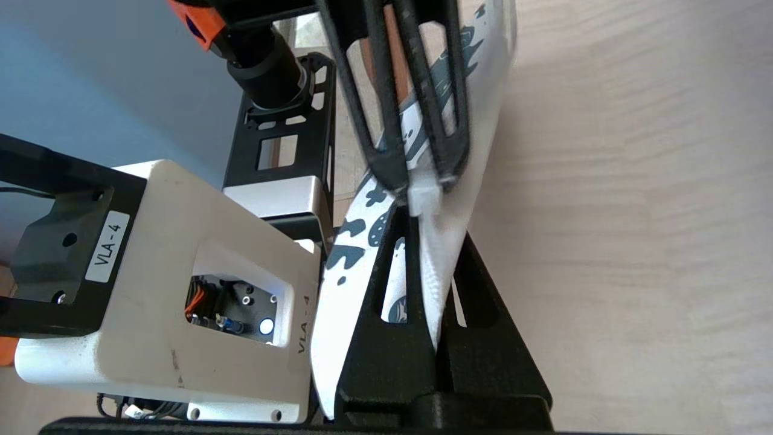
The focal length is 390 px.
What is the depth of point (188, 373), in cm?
25.3
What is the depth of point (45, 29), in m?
0.708
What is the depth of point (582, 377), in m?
0.178
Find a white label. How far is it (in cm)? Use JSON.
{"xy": [109, 245], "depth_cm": 21.3}
